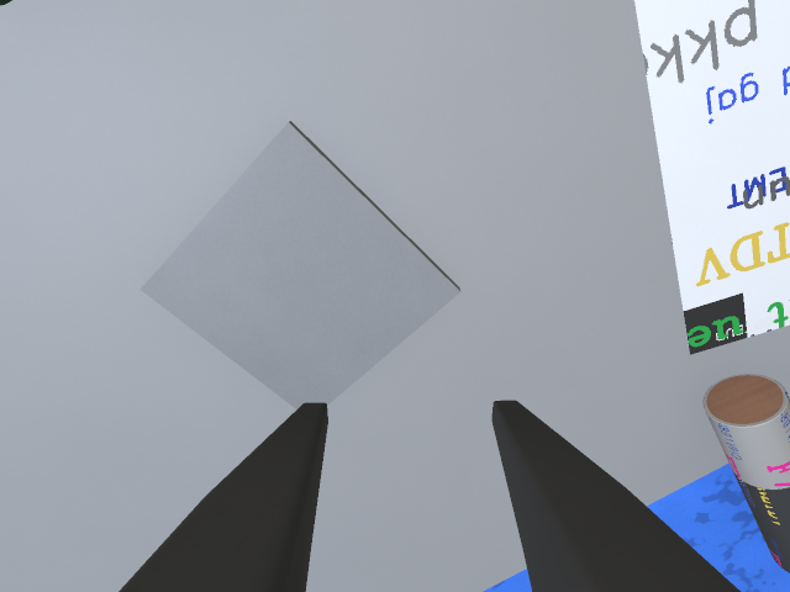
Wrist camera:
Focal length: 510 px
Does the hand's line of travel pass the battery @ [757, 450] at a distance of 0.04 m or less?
no

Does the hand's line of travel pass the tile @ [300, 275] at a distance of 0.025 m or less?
no

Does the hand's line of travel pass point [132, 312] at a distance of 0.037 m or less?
no

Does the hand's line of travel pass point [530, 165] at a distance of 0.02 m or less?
no

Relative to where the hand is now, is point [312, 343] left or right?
left

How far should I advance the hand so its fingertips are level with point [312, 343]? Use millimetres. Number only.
16

